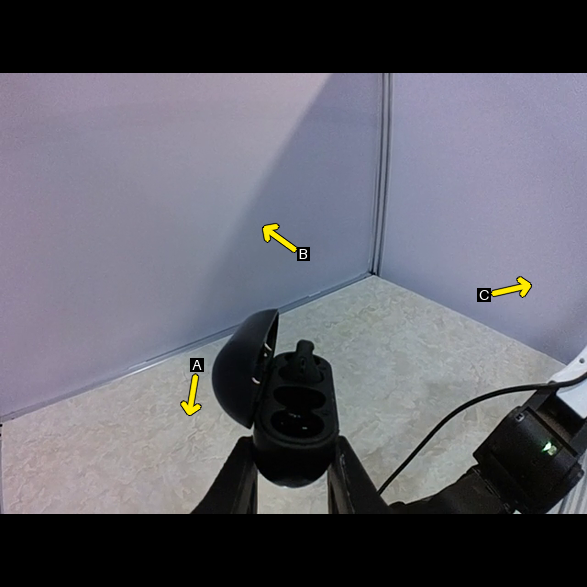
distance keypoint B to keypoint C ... 27.5 inches.
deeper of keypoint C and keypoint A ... Keypoint C.
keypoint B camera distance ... 28.6 inches.
